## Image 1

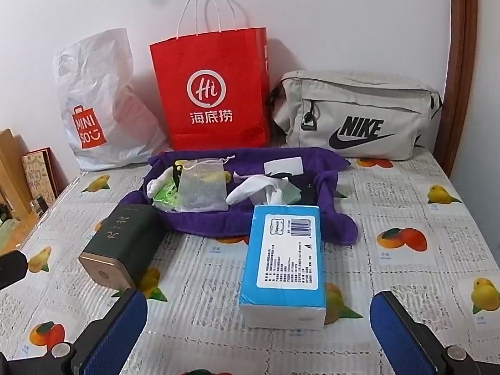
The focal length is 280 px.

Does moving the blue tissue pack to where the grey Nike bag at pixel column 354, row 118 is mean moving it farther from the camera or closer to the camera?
Farther.

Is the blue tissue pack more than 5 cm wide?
Yes.

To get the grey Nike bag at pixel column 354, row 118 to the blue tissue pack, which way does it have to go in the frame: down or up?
Down.

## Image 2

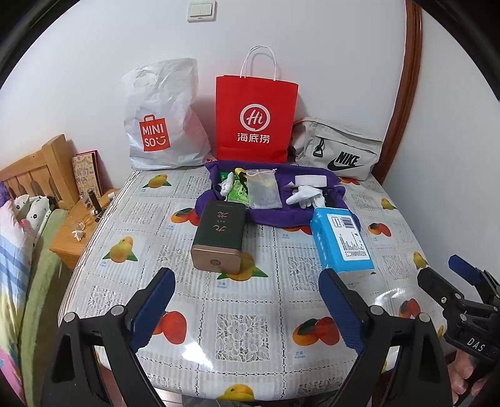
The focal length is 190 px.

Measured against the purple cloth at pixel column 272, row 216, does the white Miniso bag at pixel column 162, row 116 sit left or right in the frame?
Left.

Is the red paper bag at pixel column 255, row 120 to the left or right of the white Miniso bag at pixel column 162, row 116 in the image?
Right.

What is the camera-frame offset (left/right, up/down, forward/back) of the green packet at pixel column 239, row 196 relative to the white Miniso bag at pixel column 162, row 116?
Right: 19.5 cm, down: 20.6 cm and forward: 2.5 cm.

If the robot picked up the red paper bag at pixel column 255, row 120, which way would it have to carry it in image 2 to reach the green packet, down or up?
Down.

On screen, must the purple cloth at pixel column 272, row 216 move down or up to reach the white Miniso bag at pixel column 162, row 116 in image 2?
Up.

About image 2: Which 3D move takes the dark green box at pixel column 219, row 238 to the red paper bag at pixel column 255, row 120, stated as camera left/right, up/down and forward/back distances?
Right: 6.8 cm, up: 31.0 cm and forward: 19.9 cm.

